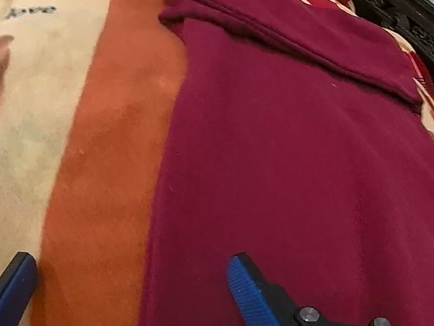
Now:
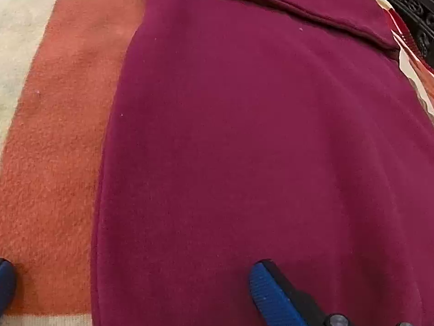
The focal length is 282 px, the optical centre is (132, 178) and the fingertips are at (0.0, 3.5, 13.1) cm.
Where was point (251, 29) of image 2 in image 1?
[289, 88]
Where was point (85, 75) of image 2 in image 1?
[130, 133]
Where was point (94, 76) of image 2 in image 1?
[139, 136]
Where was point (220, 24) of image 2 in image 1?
[261, 82]
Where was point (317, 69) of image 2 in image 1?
[349, 131]
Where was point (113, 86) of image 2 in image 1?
[159, 149]
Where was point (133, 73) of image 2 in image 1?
[179, 136]
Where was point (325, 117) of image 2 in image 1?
[354, 182]
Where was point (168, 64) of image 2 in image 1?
[213, 129]
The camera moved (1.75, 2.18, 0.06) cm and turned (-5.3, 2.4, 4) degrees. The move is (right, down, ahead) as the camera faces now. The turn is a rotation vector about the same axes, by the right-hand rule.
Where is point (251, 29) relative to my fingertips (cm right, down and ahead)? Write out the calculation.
Match in image 1: (289, 88)
Lens distortion: too large to triangulate
Estimated depth ≈ 19.9 cm
Right of the camera ≈ 10.0 cm
Down from the camera ≈ -12.5 cm
Offset = (right, down, depth) − fingertips = (10.0, -12.5, 19.9) − (0.0, 3.5, 13.1) = (10.0, -16.0, 6.8) cm
Between the fingers? no
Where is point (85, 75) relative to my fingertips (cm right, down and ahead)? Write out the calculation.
Match in image 1: (130, 133)
Lens distortion: too large to triangulate
Estimated depth ≈ 15.4 cm
Right of the camera ≈ -2.8 cm
Down from the camera ≈ -5.9 cm
Offset = (right, down, depth) − fingertips = (-2.8, -5.9, 15.4) − (0.0, 3.5, 13.1) = (-2.8, -9.4, 2.3) cm
Between the fingers? no
